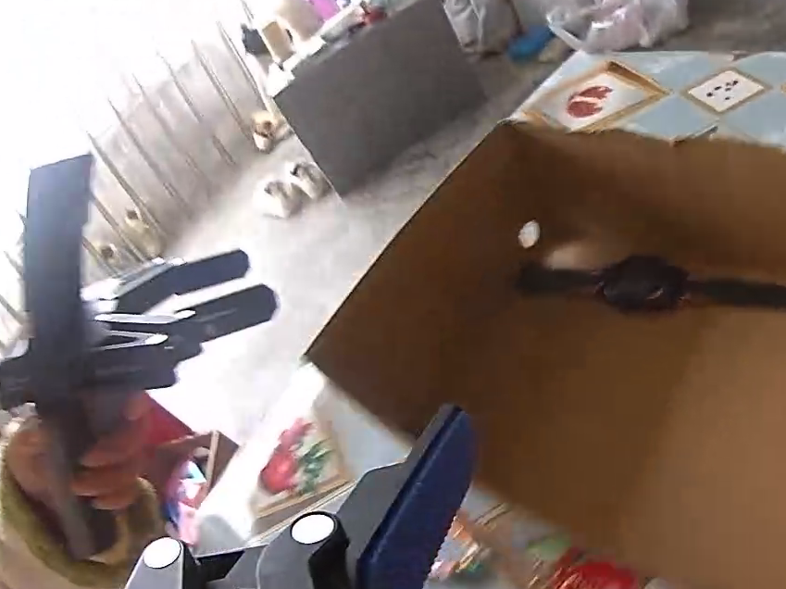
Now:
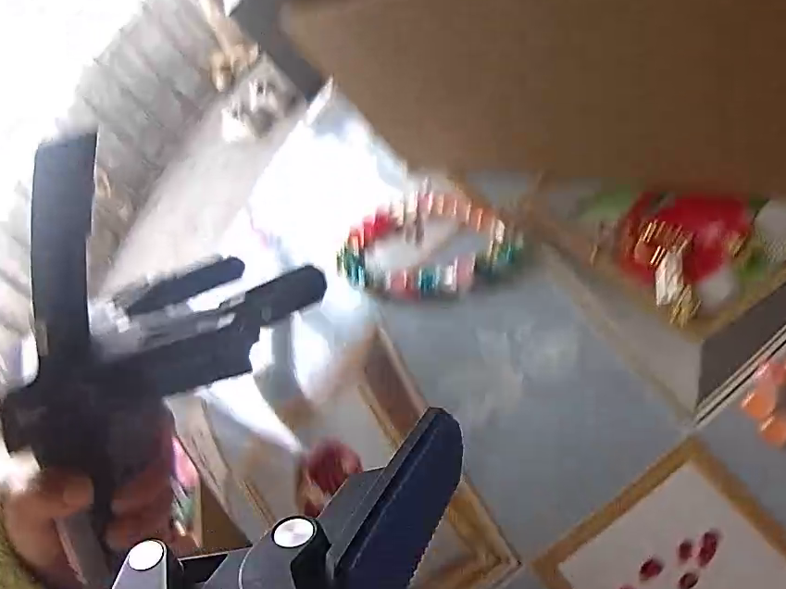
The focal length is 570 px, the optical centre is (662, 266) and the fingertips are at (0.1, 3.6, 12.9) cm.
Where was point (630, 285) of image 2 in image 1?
out of view
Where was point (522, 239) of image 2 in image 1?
[485, 556]
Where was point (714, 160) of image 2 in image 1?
[625, 535]
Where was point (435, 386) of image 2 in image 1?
out of view
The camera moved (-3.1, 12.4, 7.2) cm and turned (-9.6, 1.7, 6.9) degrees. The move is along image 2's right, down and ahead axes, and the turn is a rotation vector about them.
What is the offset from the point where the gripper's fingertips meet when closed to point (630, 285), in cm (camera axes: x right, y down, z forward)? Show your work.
Same point in image 1: out of view, so can't triangulate
Estimated depth ≈ 18.1 cm
Right of the camera = (x - centre x) · depth / focal length = (630 - 662) · 18.1 / 570 = -1.0 cm
Down from the camera = (y - centre y) · depth / focal length = (285 - 266) · 18.1 / 570 = 0.6 cm
From the fingertips = (right, down, depth) - fingertips = (-1.0, 0.6, 18.1) - (0.1, 3.6, 12.9) = (-1.1, -3.0, 5.2) cm
Is that point where the fingertips would close? no
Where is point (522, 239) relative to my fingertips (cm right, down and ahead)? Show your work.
Same point in image 1: (485, 556)
Lens distortion: too large to triangulate
Estimated depth ≈ 20.5 cm
Right of the camera ≈ -5.2 cm
Down from the camera ≈ -1.0 cm
From the fingertips = (right, down, depth) - fingertips = (-5.2, -1.0, 20.5) - (0.1, 3.6, 12.9) = (-5.3, -4.6, 7.6) cm
Is that point where the fingertips would close? no
